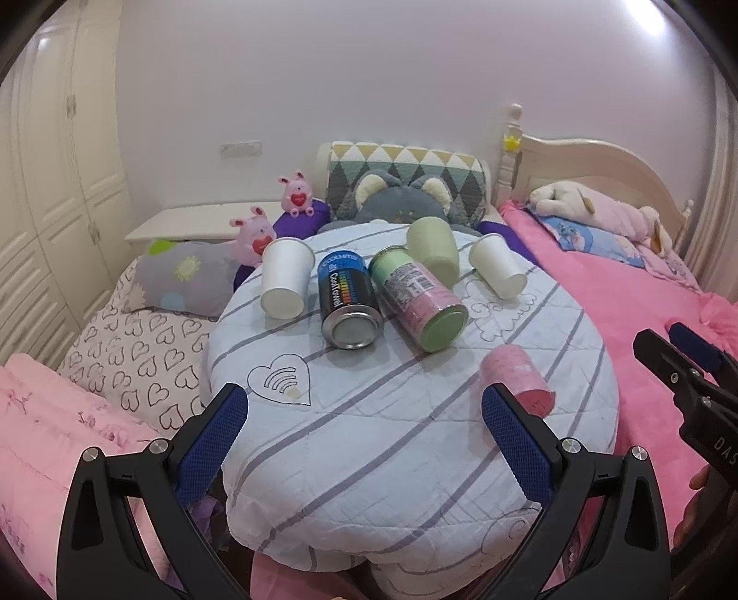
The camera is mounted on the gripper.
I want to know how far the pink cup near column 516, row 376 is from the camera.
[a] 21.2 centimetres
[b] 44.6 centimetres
a
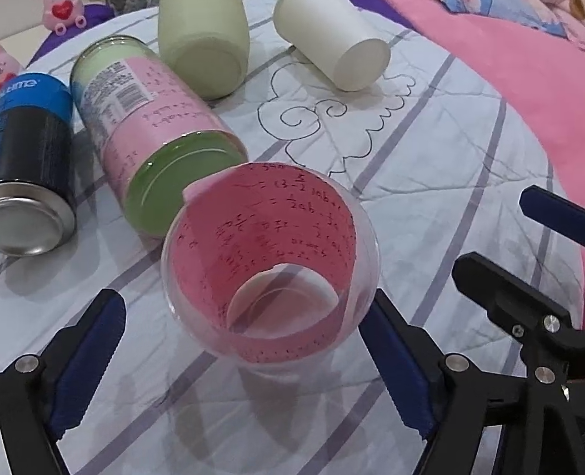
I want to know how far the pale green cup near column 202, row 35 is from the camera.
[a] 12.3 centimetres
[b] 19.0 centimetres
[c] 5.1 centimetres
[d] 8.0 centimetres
b
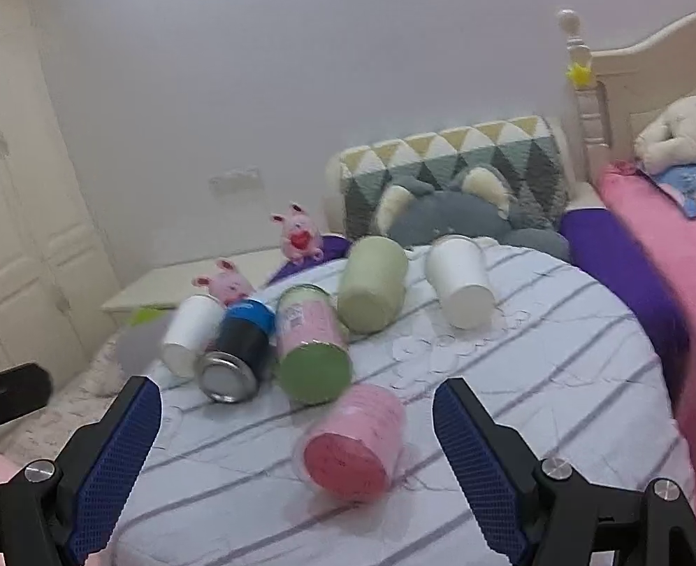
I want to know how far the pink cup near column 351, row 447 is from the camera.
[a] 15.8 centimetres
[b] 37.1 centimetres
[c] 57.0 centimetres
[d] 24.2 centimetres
d
